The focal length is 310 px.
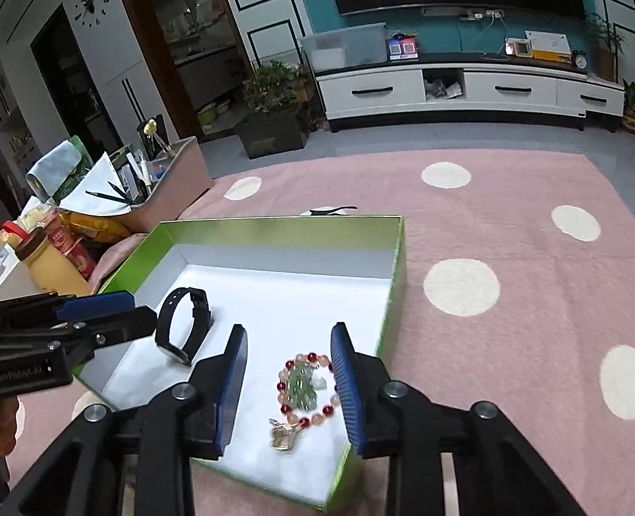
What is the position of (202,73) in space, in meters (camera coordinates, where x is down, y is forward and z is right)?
(-2.013, 2.735, -1.205)

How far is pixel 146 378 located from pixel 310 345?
170 mm

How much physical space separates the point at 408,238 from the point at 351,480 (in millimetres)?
248

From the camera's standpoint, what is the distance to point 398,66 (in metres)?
1.391

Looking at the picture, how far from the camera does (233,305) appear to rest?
0.307 metres

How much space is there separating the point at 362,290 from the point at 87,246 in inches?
19.28

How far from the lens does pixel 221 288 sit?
0.330 meters

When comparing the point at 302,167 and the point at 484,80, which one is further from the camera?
the point at 484,80

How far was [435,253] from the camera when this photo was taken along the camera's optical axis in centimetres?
29.7

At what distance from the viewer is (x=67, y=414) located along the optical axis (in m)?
0.229

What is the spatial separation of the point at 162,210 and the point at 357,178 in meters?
0.315

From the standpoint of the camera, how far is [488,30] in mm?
1281

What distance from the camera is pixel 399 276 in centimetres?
21.8

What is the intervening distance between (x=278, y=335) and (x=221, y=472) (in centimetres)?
15.2

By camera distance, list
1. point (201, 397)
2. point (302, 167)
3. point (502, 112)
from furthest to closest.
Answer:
point (502, 112), point (302, 167), point (201, 397)

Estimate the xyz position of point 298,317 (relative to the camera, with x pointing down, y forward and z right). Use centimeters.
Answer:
(5.5, 27.8, -1.7)

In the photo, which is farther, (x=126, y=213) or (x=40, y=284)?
(x=126, y=213)

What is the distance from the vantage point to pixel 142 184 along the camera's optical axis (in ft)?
1.438

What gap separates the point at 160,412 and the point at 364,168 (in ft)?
1.450

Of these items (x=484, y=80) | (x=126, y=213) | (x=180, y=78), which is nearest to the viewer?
(x=126, y=213)

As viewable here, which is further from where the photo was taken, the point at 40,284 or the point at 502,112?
the point at 502,112

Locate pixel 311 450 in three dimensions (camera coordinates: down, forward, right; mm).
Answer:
(134, 184, -2)

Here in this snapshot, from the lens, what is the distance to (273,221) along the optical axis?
277 millimetres
